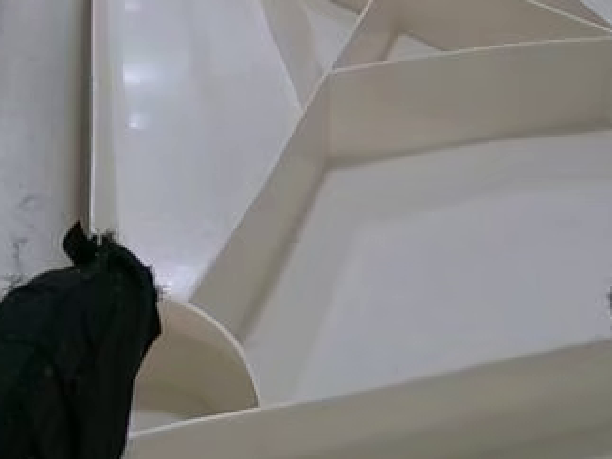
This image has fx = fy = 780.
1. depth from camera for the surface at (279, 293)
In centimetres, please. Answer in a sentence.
The depth of the surface at (279, 293) is 20.5 cm.
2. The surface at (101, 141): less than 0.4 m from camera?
yes
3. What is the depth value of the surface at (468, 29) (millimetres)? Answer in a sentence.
The surface at (468, 29) appears at a camera distance of 293 mm.
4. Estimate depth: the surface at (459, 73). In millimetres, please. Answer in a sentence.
The surface at (459, 73) sits 248 mm from the camera.
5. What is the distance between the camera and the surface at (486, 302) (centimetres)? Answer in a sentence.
The distance between the lens and the surface at (486, 302) is 20.4 cm.
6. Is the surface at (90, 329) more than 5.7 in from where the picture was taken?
no
